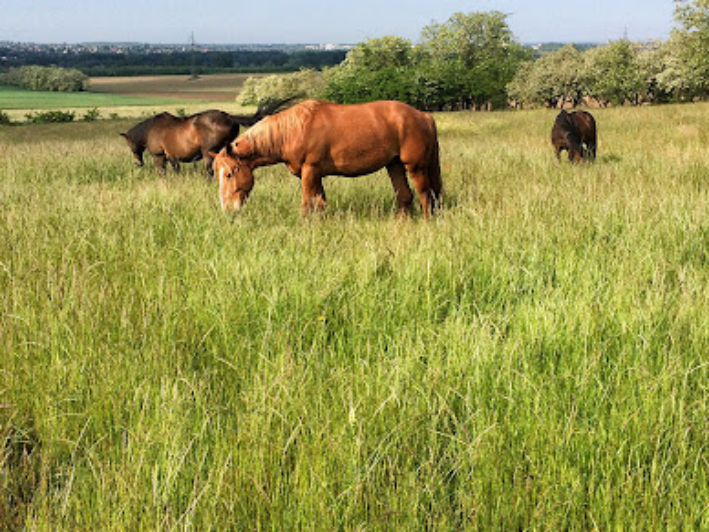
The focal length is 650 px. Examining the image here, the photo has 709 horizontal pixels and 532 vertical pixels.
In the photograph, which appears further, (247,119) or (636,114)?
(636,114)

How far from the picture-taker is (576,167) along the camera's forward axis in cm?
1005

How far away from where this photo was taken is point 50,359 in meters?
3.23

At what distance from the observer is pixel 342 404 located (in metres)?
2.53

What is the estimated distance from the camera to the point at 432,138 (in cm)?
713

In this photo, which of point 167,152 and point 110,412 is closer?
point 110,412

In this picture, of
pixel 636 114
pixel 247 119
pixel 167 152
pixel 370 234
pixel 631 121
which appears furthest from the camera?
pixel 636 114

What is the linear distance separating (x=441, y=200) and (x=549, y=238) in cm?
239

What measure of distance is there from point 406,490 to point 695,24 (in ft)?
202

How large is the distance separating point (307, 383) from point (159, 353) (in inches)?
34.7

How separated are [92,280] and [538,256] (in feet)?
10.2

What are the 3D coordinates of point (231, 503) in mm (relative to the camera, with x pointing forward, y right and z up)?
(2014, -376, -725)

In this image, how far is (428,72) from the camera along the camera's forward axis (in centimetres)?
6401

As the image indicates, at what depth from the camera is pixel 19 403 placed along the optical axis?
9.60ft

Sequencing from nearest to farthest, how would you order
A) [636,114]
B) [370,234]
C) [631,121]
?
[370,234]
[631,121]
[636,114]

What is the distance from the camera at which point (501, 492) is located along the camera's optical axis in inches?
83.6

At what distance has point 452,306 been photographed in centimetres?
374

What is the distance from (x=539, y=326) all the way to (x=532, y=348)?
10.1 inches

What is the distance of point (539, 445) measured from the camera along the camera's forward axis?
7.58ft

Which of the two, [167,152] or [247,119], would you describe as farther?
[167,152]

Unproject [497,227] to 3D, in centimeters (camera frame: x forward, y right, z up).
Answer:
(544, 121, 33)

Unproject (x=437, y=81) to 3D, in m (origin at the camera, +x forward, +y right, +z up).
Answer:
(63.66, 8.28, 18.37)

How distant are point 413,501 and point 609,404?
108 cm
